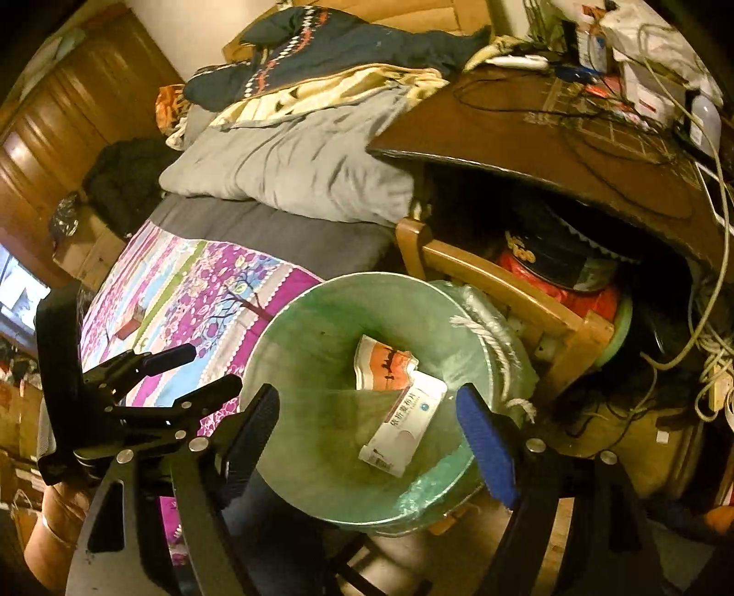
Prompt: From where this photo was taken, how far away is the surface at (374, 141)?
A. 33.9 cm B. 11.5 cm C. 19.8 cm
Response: A

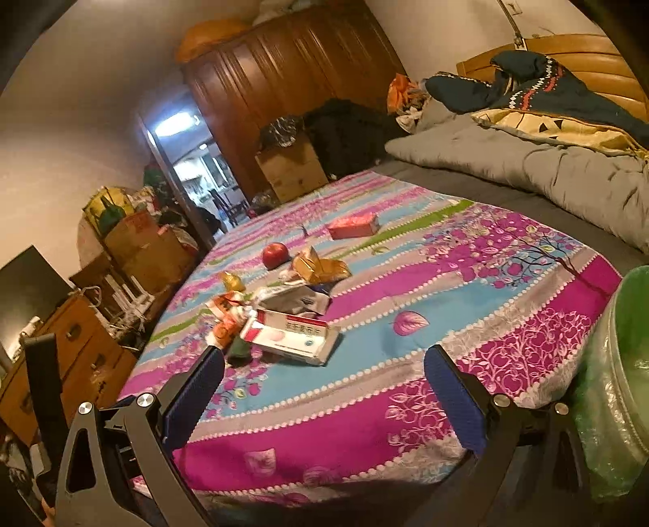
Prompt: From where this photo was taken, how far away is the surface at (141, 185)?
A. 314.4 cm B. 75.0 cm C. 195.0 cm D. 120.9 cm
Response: C

